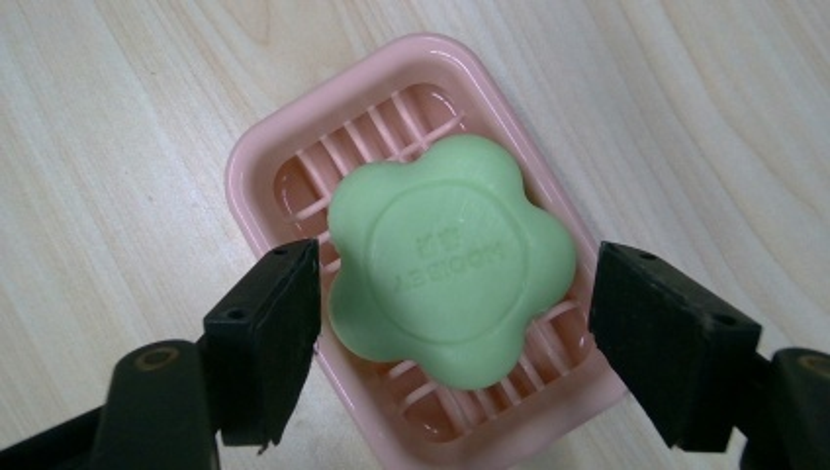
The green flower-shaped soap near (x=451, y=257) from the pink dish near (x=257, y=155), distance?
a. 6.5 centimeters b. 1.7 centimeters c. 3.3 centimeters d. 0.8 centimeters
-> a. 6.5 centimeters
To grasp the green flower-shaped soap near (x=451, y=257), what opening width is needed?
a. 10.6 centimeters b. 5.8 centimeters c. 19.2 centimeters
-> b. 5.8 centimeters
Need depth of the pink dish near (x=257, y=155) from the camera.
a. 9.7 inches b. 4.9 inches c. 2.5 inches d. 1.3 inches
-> b. 4.9 inches
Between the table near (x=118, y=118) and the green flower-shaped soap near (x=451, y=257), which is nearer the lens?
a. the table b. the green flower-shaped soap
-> b. the green flower-shaped soap
